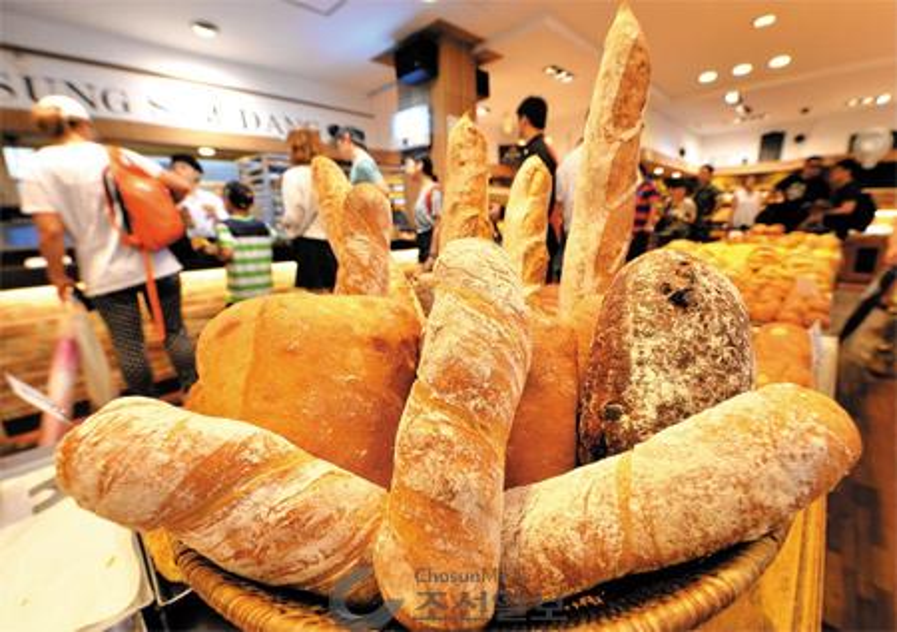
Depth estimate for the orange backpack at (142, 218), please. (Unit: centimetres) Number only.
196.5
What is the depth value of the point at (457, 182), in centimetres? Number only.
121.6
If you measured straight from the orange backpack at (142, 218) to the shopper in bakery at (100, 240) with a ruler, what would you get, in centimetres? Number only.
20.3
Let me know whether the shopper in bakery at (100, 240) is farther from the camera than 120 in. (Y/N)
N
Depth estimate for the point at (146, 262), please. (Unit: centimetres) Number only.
206.1
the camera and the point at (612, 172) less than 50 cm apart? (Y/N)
N
